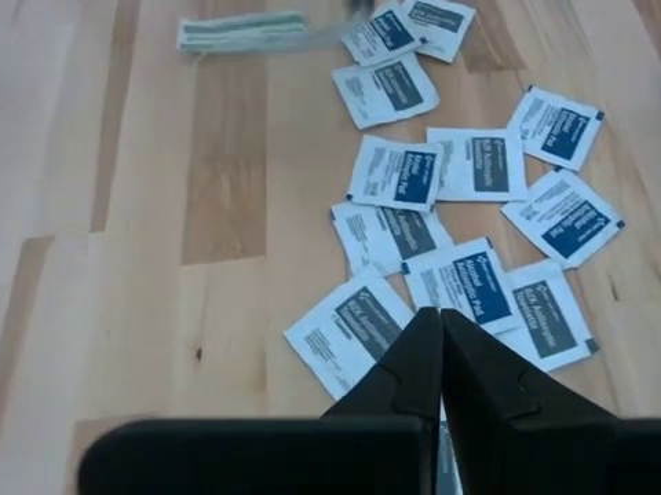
(1) Width across the white packet at (566, 219), please. Give it in centimeters. Return JSON.
Solution: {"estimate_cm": 5.0}
